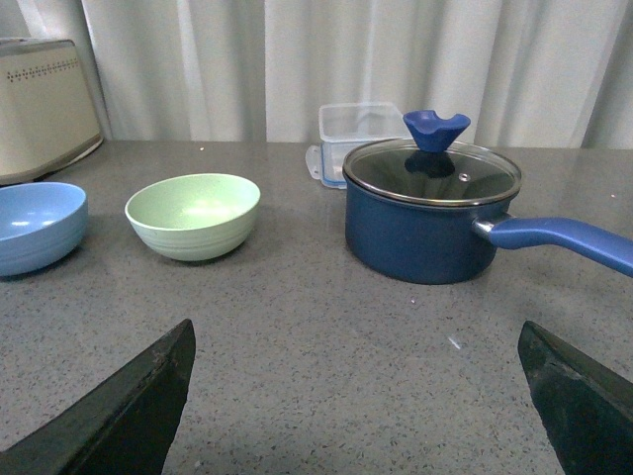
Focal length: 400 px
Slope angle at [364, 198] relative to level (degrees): 79
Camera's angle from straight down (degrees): 59
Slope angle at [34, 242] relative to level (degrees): 74
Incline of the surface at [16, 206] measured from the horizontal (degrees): 66
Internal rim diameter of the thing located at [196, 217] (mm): 127
